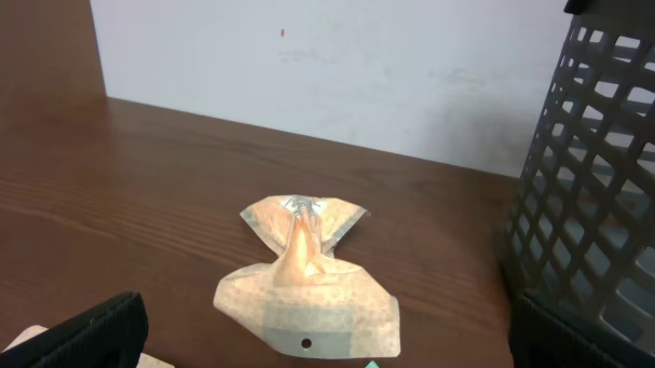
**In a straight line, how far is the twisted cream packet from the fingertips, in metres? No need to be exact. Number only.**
0.17

